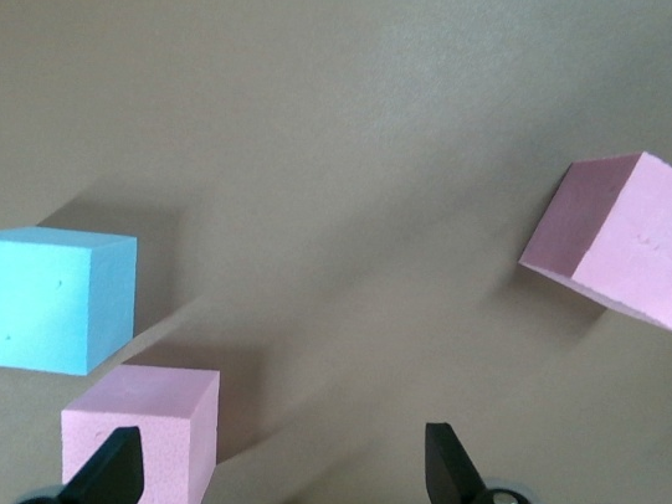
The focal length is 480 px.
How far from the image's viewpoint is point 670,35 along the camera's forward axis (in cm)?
26.5

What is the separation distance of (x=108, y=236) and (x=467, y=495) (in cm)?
21.9

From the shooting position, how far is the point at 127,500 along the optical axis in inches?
5.25

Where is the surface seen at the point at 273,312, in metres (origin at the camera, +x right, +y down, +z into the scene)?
(-0.036, 0.034, 0.273)

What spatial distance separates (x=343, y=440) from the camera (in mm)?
282

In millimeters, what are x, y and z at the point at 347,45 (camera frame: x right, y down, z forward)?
(6, -111, 260)

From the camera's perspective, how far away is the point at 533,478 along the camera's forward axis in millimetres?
289

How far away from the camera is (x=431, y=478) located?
0.142 metres

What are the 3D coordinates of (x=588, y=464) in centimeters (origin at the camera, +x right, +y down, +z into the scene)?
(15.0, 12.7, 28.9)

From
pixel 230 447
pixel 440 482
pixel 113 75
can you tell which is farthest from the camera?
pixel 230 447

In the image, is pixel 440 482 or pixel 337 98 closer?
pixel 440 482

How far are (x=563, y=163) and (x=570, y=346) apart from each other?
0.345 feet

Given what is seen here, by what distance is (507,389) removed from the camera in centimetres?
28.3

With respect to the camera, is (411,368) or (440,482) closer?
(440,482)

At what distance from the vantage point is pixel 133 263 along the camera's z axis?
10.41 inches

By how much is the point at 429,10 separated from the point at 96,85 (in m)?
0.185

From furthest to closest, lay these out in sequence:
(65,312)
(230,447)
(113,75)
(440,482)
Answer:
(230,447)
(113,75)
(65,312)
(440,482)

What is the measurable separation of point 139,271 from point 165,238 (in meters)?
0.024

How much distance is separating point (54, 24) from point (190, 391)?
21.1 cm

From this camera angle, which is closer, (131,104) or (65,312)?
(65,312)

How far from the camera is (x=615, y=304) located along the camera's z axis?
0.235m

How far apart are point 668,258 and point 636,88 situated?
0.105 metres

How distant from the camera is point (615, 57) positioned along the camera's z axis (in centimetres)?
26.5
